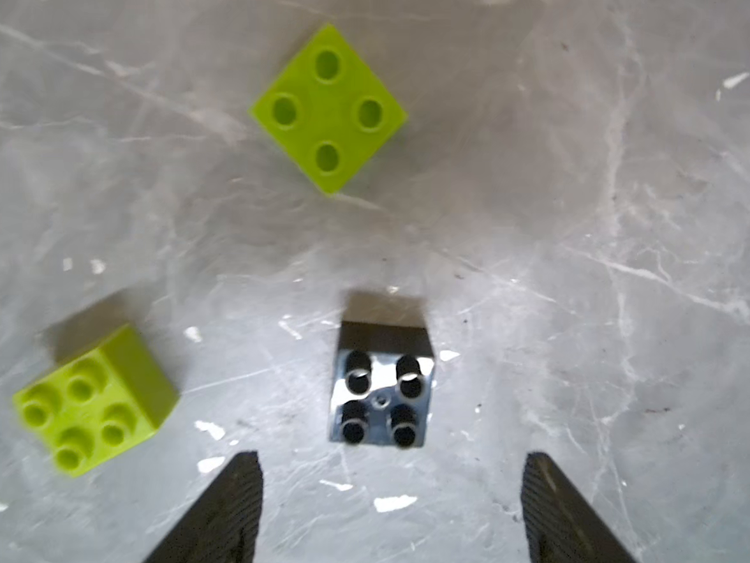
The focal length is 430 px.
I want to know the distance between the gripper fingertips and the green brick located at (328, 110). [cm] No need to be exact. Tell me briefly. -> I'd put it at 9cm.
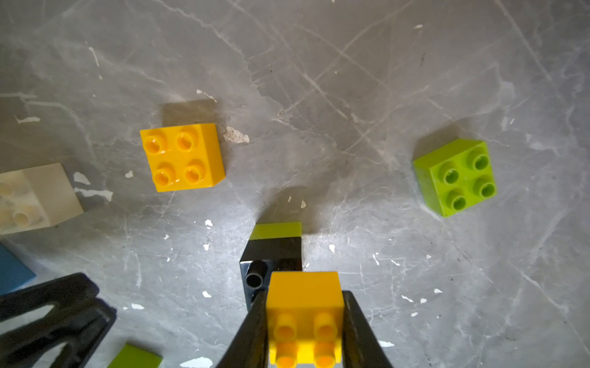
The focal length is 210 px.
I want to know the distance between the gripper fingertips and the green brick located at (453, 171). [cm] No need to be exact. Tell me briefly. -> I'd put it at 10cm.
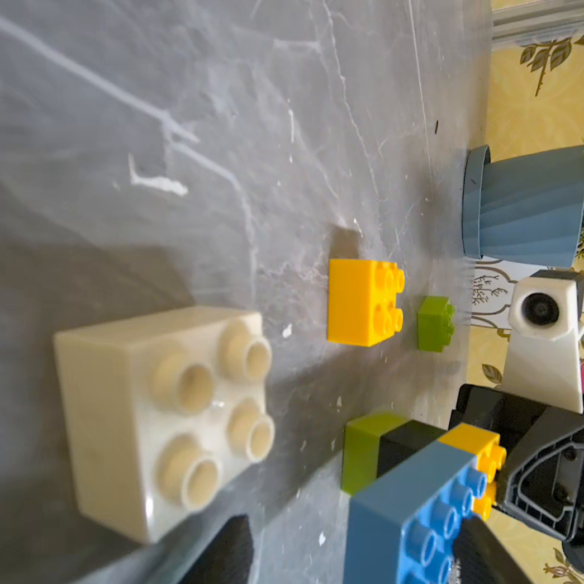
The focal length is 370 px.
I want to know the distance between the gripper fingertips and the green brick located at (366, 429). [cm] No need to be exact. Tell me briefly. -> I'd put it at 8cm.
